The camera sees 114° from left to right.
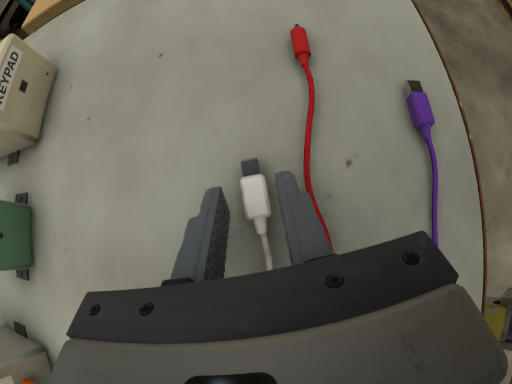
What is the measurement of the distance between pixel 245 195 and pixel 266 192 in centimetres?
1.4

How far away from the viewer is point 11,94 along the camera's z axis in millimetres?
167

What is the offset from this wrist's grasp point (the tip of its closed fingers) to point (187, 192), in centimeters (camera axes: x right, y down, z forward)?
(-4.8, -0.1, 3.1)

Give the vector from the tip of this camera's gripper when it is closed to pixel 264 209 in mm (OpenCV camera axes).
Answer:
(8, 10, 8)

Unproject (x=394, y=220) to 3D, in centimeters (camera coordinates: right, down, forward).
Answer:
(9.8, 2.0, 16.2)

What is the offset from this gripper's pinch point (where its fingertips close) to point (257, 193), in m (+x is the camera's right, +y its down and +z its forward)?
(0.004, 0.000, 0.010)

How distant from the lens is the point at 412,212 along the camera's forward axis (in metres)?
0.16

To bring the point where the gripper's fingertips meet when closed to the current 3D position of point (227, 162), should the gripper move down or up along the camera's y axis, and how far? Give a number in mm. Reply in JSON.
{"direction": "up", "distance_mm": 22}

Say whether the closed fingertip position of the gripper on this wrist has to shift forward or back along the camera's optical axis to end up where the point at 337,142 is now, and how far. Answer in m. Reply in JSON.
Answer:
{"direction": "forward", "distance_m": 0.023}

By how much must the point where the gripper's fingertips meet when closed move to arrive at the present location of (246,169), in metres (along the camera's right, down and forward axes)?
(-0.004, -0.016, 0.017)

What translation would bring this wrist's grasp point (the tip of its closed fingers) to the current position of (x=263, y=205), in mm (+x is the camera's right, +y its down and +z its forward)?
(7, 8, 9)

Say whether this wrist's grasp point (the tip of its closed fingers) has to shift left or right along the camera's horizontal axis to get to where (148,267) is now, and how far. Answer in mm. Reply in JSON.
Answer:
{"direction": "left", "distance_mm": 80}

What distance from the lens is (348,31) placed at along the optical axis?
189mm

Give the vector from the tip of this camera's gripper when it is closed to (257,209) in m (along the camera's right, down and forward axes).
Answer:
(0.004, 0.010, 0.009)

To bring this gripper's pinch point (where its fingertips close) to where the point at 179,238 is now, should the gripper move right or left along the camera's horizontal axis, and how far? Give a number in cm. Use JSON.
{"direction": "left", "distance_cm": 5.3}

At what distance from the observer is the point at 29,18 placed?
0.29 metres

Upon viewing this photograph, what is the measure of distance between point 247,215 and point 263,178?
0.03 meters

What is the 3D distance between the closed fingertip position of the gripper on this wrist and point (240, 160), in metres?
0.04

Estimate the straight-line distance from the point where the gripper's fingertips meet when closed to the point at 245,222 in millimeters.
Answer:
31

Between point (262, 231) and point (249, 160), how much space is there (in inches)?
1.88
